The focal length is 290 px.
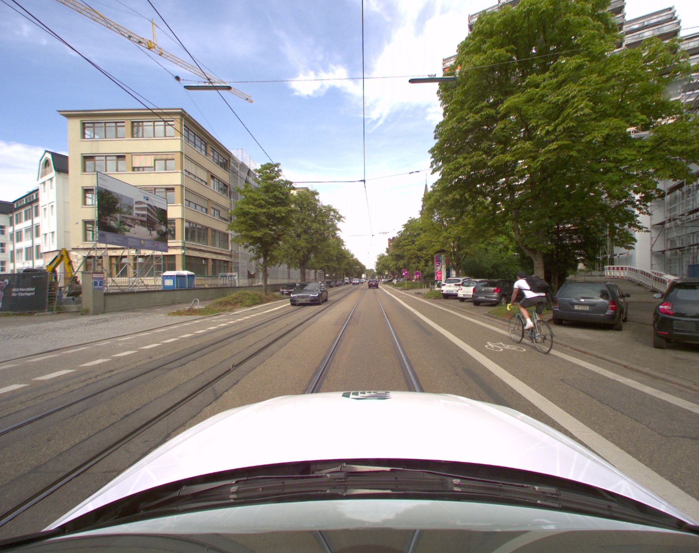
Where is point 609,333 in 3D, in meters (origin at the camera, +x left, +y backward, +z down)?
(-7.12, -7.68, 1.55)

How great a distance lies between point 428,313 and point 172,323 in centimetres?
1065

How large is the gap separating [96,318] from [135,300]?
3.49m

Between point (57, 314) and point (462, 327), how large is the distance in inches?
711

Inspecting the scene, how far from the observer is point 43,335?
31.6 feet

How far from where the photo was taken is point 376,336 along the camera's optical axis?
25.1 ft

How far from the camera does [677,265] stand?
20.6 metres

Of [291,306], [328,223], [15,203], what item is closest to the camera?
[291,306]

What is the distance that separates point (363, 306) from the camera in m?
16.7

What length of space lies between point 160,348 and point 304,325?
4.01 meters

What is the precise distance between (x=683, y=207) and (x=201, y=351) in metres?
31.8

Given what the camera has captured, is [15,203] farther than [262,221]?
Yes

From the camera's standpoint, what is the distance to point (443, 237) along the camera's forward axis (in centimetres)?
2516

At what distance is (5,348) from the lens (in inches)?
306

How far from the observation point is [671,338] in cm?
587

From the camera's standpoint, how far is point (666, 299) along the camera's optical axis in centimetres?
595

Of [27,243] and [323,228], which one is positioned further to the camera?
[27,243]

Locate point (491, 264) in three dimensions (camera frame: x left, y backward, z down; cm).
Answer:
(-1404, -2836, -113)

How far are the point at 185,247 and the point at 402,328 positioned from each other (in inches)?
1358

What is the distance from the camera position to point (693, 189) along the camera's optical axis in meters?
18.1

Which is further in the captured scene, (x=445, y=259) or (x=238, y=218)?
(x=445, y=259)

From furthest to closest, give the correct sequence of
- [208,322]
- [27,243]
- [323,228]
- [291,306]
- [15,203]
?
[15,203] > [27,243] > [323,228] > [291,306] > [208,322]

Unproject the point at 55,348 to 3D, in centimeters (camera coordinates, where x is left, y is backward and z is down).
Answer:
(736, -769, 179)
